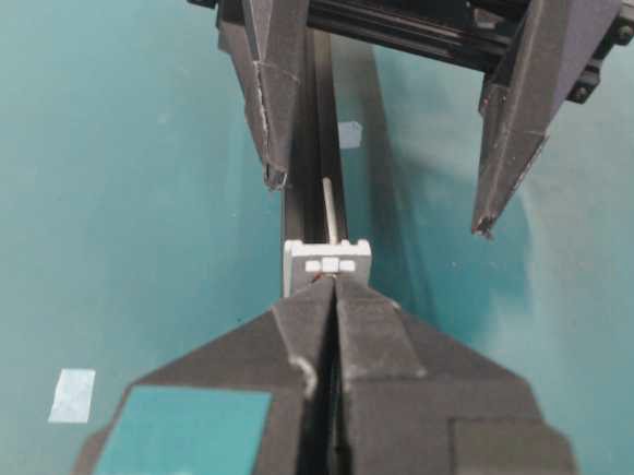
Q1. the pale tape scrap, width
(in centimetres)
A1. It measures about 1.2 cm.

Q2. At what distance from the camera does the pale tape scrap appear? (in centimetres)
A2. The camera is 20.7 cm from the pale tape scrap.

